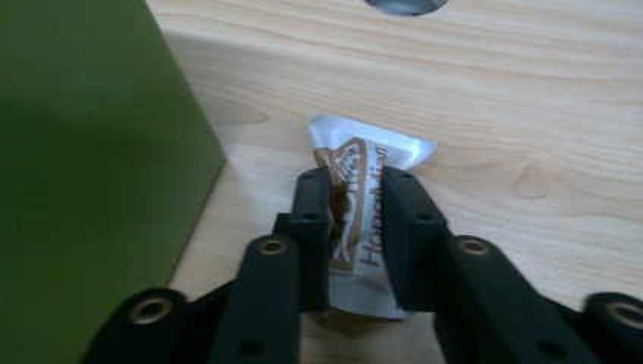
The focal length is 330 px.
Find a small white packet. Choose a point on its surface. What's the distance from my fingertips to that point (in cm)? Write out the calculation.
Where the fingertips would meet: pixel (347, 201), depth ≈ 11.2 cm
Small white packet: pixel (358, 147), depth ≈ 10.2 cm
Ahead = object depth − fingertip depth = 10.2 − 11.2 = -1.0 cm
Right of the fingertips ≈ 0.3 cm
Down from the fingertips ≈ -1.7 cm
Distance = √(ahead² + right² + down²) = √((-1.0)² + 0.3² + (-1.7)²) = 2.0 cm
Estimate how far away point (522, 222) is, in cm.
11.5
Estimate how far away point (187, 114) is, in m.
0.096
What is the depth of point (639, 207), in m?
0.116
